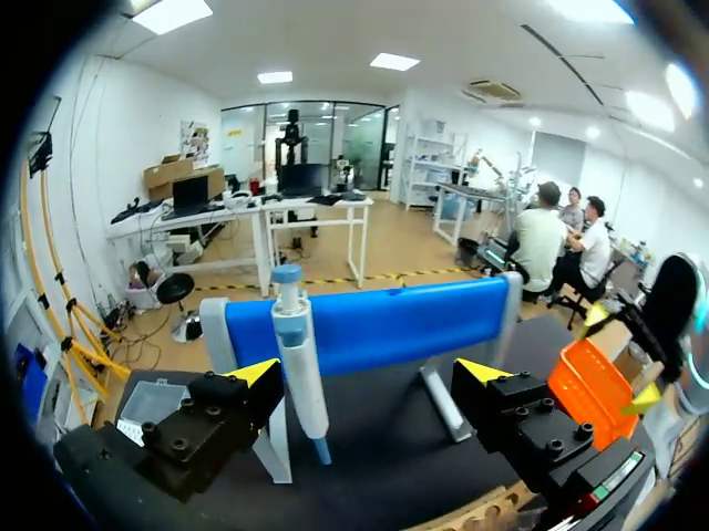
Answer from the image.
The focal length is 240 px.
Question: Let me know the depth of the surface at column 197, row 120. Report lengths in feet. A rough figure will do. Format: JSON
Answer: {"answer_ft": 9}

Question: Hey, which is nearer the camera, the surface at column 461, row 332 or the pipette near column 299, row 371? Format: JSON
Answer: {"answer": "pipette near column 299, row 371"}

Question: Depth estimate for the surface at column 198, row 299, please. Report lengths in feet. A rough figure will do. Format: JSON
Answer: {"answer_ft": 6}

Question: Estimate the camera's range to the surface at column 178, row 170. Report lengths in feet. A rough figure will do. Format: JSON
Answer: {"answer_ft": 7}

